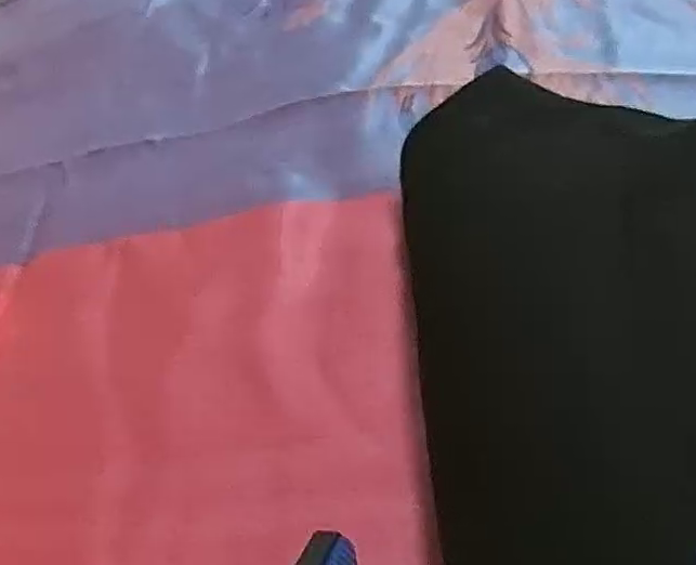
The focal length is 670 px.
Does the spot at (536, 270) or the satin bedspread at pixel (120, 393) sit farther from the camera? The satin bedspread at pixel (120, 393).
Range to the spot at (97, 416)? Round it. 0.23 m.
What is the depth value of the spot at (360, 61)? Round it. 0.34 m.
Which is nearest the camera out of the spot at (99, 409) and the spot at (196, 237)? The spot at (99, 409).
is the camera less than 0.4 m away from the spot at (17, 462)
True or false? True.
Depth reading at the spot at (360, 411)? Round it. 0.21 m.
